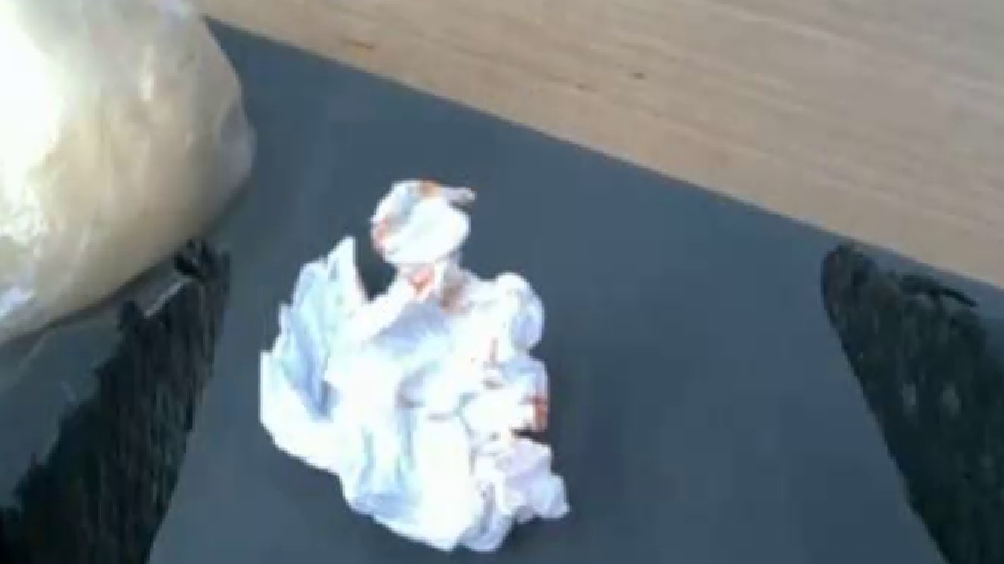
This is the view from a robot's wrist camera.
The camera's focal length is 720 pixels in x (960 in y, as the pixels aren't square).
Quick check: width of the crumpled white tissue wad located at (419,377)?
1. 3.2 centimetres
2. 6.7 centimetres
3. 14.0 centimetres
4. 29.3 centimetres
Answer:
2
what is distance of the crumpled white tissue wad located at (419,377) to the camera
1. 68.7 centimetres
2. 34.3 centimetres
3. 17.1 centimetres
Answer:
3
